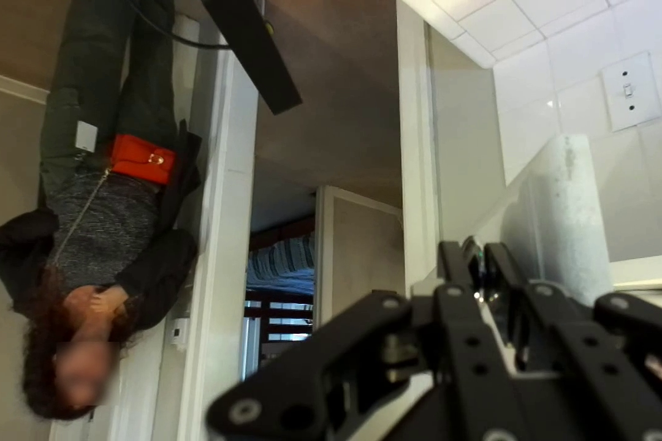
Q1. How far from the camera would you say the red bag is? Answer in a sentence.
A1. The distance from the camera to the red bag is 4.8 feet.

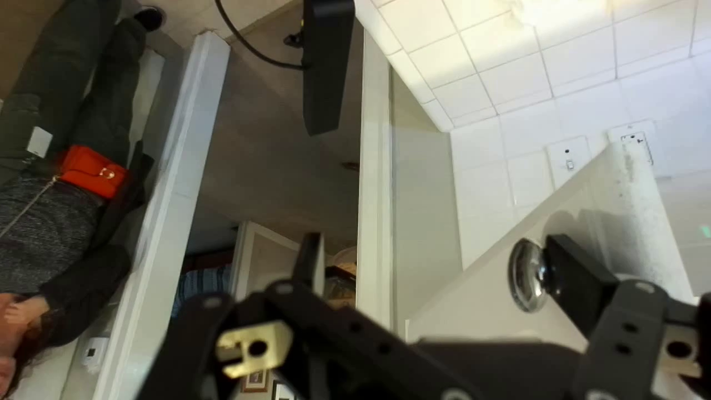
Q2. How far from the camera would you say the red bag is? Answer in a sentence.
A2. The distance from the camera to the red bag is 4.4 feet.

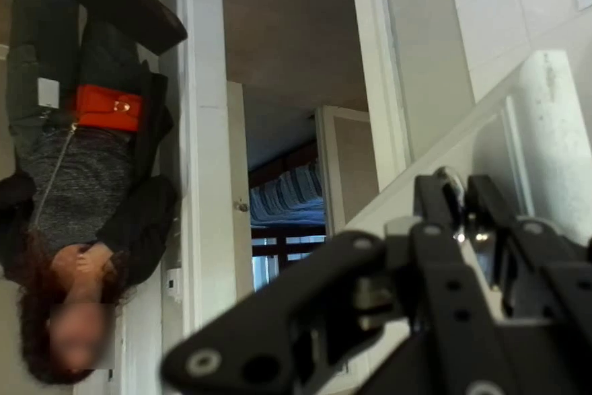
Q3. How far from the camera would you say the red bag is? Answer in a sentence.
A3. The distance from the camera to the red bag is 5.0 feet.

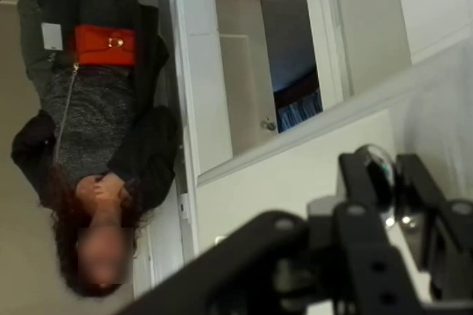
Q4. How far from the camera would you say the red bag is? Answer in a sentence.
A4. The distance from the camera to the red bag is 5.4 feet.

